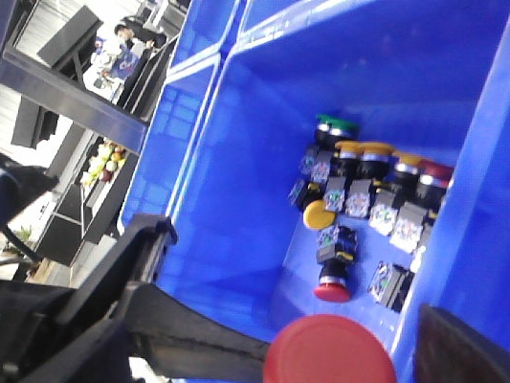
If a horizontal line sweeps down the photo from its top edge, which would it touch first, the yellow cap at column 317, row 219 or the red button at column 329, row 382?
The yellow cap.
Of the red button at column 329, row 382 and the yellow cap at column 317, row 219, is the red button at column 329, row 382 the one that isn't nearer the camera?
No.
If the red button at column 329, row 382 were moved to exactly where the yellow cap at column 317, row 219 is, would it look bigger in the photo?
No.
